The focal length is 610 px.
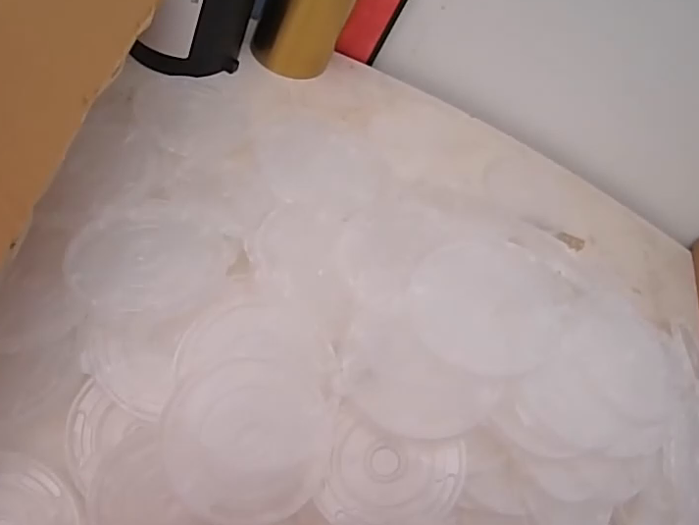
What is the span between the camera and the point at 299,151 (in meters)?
0.41

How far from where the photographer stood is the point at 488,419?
30.2cm

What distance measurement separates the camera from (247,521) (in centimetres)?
27.5

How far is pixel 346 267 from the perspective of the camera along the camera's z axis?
0.35 m

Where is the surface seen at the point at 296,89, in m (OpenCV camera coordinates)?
(-0.041, -0.145, 0.490)

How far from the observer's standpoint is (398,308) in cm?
32.8

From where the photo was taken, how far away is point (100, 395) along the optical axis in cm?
28.5

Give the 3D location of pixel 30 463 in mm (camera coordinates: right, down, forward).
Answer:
(-163, 100, 266)

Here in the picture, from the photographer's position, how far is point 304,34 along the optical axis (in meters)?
0.47

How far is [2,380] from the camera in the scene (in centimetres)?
27.1

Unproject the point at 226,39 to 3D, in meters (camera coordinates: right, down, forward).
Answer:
(-0.092, -0.179, 0.451)

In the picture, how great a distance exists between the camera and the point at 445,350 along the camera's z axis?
12.36 inches
